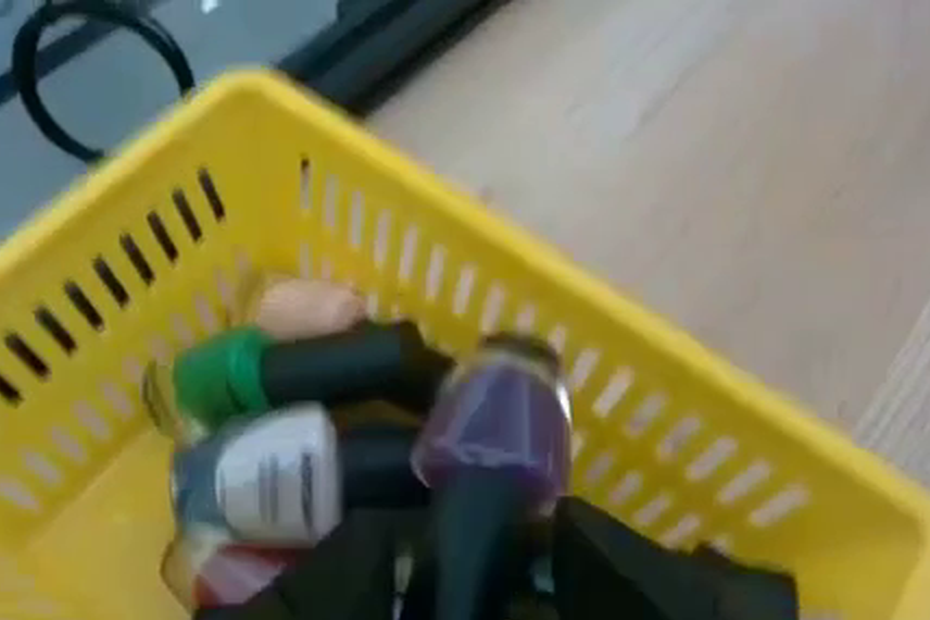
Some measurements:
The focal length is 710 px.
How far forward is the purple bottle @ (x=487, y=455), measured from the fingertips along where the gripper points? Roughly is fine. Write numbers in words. One centimetre
